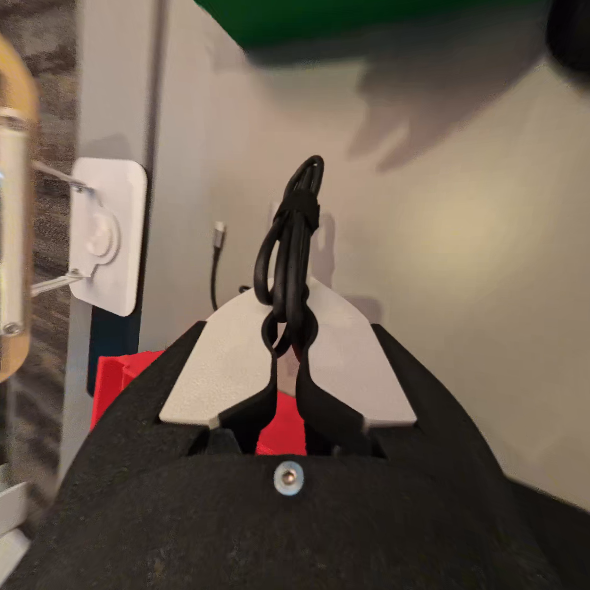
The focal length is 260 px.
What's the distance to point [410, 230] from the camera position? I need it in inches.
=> 9.3 in.
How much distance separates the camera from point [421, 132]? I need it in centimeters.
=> Roughly 22.6 cm.
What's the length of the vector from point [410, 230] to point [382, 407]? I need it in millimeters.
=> Straight line: 209 mm.
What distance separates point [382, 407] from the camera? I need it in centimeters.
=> Close to 6.6 cm.
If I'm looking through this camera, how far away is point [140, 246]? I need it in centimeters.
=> 36.9 cm, roughly.
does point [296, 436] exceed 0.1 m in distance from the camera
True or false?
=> true
